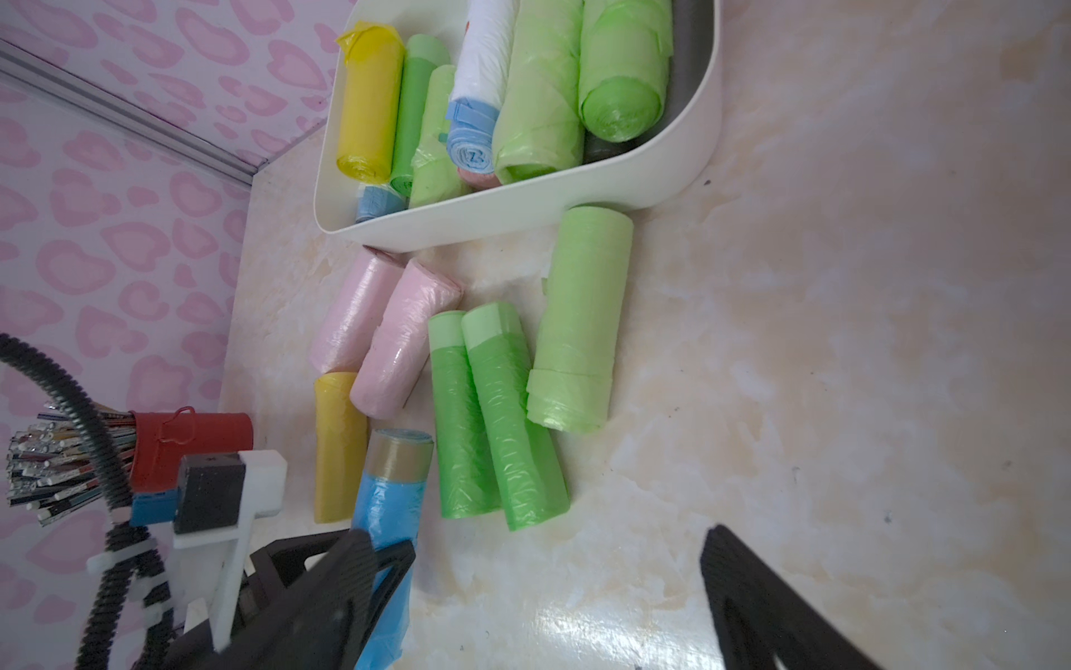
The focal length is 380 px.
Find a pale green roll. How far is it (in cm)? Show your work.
Position in the image: (579, 319)
Endpoints: (563, 431), (598, 207)
Apparent span = √((598 − 563)² + (431 − 207)²) = 227 px
Real span ≈ 13.3 cm
Depth = focal length × real span ÷ apparent span = 380 × 13.3 ÷ 227 = 22.3 cm
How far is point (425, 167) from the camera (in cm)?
32.7
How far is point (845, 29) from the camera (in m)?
0.22
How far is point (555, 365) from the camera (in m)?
0.23
